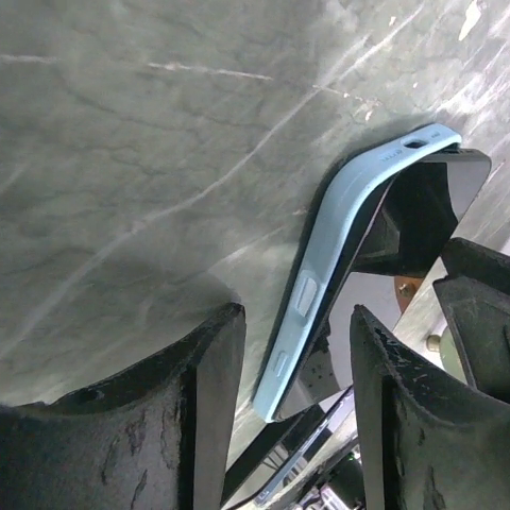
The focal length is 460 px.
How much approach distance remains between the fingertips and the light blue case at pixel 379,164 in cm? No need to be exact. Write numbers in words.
Three centimetres.

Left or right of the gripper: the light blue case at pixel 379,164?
Right.

